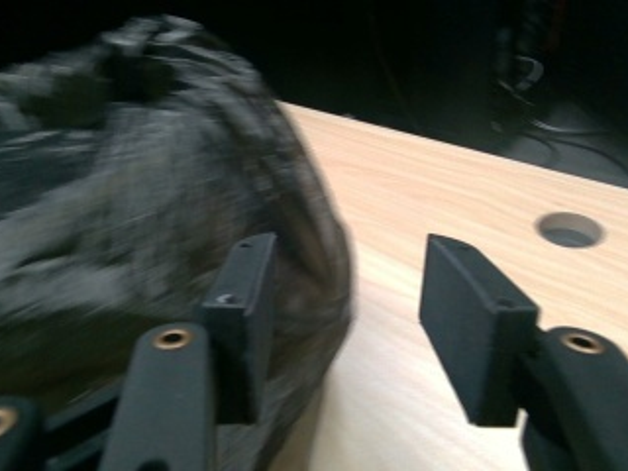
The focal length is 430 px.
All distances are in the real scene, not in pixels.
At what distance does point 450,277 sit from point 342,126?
0.533m

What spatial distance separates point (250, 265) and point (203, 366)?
0.093 feet

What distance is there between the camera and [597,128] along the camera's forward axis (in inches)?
71.36

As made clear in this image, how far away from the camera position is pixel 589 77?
171.3 centimetres

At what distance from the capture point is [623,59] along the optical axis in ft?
4.909

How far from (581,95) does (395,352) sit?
194.8cm

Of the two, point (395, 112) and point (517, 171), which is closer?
point (517, 171)

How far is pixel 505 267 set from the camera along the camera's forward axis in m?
0.337

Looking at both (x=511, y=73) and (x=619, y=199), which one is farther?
(x=511, y=73)

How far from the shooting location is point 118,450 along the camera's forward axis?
0.152 feet

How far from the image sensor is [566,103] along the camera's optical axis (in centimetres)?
191.6

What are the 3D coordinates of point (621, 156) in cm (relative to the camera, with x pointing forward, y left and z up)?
(163.6, -117.4, 30.4)

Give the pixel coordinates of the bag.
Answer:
[89,244]

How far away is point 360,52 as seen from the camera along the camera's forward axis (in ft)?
5.127

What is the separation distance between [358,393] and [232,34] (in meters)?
1.293

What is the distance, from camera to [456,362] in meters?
0.084

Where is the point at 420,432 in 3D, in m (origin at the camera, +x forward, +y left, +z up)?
(0.244, -0.061, -0.113)
